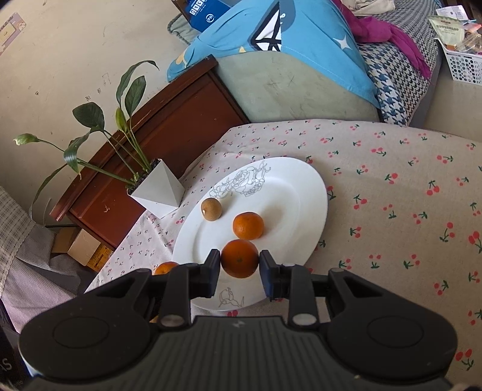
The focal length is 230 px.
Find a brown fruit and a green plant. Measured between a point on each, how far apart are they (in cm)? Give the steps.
Brown fruit: at (240, 257), depth ~ 13.3 cm
Green plant: at (89, 114), depth ~ 35.2 cm
Gap in the image plane ~ 36.3 cm
Depth gap = 35.2 - 13.3 = 21.9 cm
Distance = sqrt(gap in the image plane**2 + depth gap**2) = sqrt(36.3**2 + 21.9**2) = 42.4 cm
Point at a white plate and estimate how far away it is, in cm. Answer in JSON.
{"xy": [285, 190], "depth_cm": 25.1}
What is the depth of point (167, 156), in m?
0.462
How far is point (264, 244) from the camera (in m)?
0.219
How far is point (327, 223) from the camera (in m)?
0.196
